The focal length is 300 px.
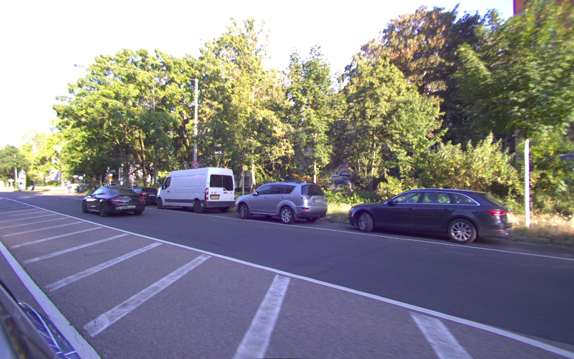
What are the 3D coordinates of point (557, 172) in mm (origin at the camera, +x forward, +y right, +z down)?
(12177, 11228, -243)

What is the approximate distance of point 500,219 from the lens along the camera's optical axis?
24.6 feet

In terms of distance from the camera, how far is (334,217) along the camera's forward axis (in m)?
13.2

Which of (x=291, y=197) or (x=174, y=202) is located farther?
(x=174, y=202)

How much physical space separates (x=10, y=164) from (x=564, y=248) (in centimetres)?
10291

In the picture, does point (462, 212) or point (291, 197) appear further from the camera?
point (291, 197)

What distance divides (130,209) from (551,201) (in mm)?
17113

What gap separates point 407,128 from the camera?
16.0m

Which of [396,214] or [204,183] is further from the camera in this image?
[204,183]

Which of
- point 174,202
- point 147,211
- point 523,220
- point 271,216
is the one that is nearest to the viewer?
point 523,220

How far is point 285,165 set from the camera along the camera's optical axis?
24.8 m

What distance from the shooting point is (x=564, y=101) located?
309 inches

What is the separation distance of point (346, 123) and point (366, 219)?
9844 millimetres

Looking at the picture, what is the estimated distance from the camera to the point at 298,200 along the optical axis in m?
11.4

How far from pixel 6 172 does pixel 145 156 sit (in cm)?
6602

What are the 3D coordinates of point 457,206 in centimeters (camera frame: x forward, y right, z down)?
(807, 473, 74)

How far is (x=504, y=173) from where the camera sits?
12675 millimetres

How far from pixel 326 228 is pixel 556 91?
7.70m

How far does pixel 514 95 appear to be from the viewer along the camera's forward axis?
27.9 ft

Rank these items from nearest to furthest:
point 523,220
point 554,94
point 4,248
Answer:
1. point 4,248
2. point 554,94
3. point 523,220

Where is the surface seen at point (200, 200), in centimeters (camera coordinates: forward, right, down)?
(1595, -441, 114)

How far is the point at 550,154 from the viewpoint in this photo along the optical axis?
41.3 ft

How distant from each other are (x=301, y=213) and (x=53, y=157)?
226 feet
